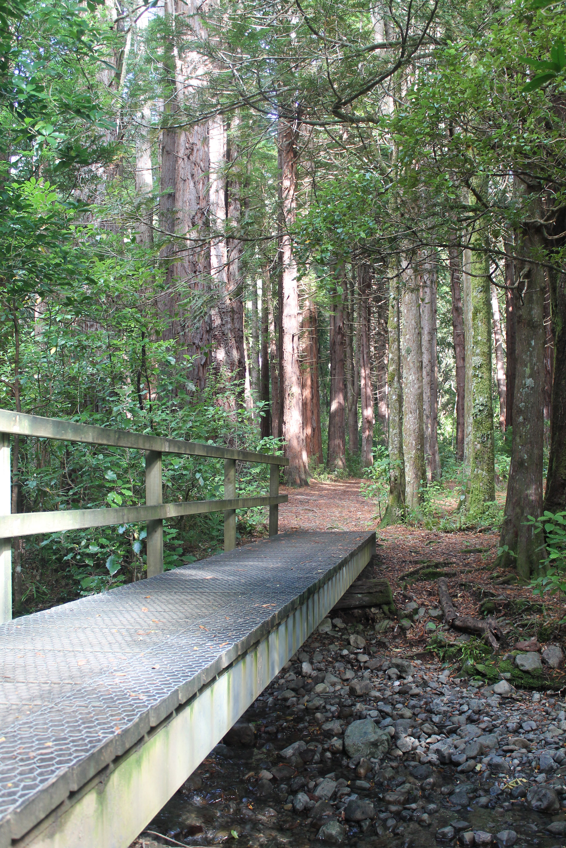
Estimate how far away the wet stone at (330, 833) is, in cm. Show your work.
Opposite edges: (316, 836), (345, 836)
Actual span ≈ 17.8 cm
Span in the image = 345 − 316 = 29 px
Focal length ≈ 610 px
Distance = focal length × actual span ÷ span in the image = 610 × 17.8 ÷ 29 = 374.4 cm
